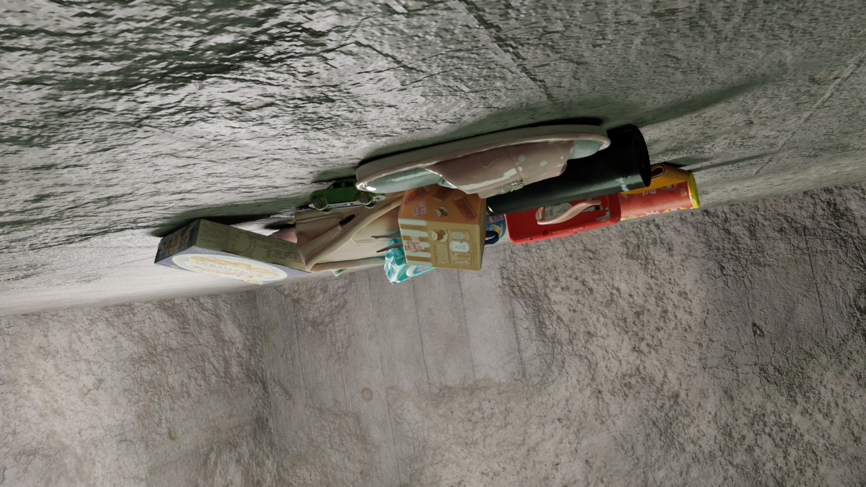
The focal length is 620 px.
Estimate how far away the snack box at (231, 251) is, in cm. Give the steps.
Edges: (159, 242), (309, 273)
True size ~ 23.3 cm
Size in pixels = sqrt((309 - 159)**2 + (273 - 242)**2) = 153 px
Distance = focal length * true size / size in pixels = 620 * 23.3 / 153 = 94.4 cm
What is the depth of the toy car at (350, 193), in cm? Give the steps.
Edges: (308, 203), (385, 195)
True size ~ 9.1 cm
Size in pixels = sqrt((385 - 308)**2 + (203 - 195)**2) = 77 px
Distance = focal length * true size / size in pixels = 620 * 9.1 / 77 = 73.3 cm
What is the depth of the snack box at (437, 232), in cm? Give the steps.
Edges: (399, 227), (486, 227)
True size ~ 10.6 cm
Size in pixels = 486 - 399 = 87 px
Distance = focal length * true size / size in pixels = 620 * 10.6 / 87 = 75.5 cm
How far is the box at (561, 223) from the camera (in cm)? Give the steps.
Edges: (507, 230), (620, 208)
True size ~ 19.8 cm
Size in pixels = sqrt((620 - 507)**2 + (230 - 208)**2) = 115 px
Distance = focal length * true size / size in pixels = 620 * 19.8 / 115 = 106.7 cm
